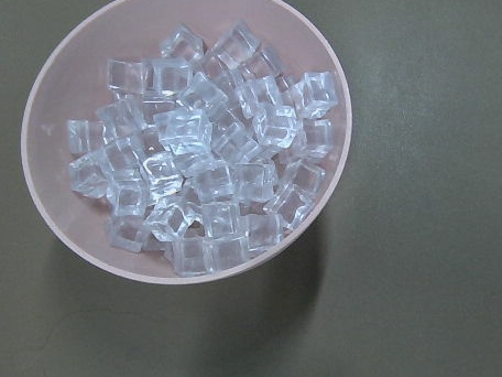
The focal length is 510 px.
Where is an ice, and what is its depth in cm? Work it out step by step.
Position in the image: (86, 139)
Edge pixels: (68, 137), (102, 137)
Size in pixels = 102 - 68 = 34 px
Real size ≈ 2.2 cm
Distance = focal length × real size / size in pixels = 510 × 2.2 / 34 = 33.0 cm
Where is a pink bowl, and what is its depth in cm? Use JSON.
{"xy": [128, 28], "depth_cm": 34.6}
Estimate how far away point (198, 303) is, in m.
0.375
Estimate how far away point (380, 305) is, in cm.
37.0
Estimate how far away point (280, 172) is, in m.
0.354
